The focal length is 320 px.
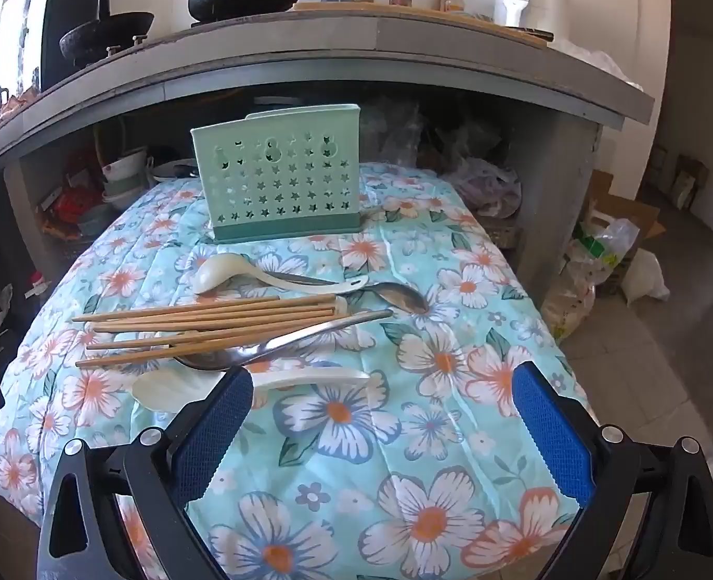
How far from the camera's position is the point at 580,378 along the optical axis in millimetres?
759

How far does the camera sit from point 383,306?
26.8 cm

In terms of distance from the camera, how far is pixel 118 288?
0.918 feet

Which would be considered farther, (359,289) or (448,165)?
(448,165)

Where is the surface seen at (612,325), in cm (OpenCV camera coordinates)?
(96.2, 14.5, 91.7)

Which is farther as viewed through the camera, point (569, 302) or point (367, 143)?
point (569, 302)

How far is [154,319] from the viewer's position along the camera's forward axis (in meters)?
0.24

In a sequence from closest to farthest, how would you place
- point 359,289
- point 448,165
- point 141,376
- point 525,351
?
point 141,376 → point 525,351 → point 359,289 → point 448,165

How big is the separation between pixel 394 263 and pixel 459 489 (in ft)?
0.73

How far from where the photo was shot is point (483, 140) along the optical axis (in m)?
0.66

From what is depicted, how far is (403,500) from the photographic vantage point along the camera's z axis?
14.3 cm

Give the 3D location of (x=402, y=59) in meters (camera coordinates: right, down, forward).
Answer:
(0.061, -0.340, 0.380)

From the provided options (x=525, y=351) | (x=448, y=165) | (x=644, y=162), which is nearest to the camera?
(x=525, y=351)

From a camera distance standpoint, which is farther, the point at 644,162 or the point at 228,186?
the point at 644,162

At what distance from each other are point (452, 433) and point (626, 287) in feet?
4.50

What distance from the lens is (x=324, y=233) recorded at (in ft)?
1.16

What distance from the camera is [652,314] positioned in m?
0.96

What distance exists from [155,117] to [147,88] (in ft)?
2.00

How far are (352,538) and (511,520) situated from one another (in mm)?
88

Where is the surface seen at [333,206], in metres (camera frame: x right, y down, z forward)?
(-0.026, -0.093, 0.351)

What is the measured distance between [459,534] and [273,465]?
109mm

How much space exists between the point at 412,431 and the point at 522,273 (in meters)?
0.66

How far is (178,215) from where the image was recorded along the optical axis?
0.40 metres
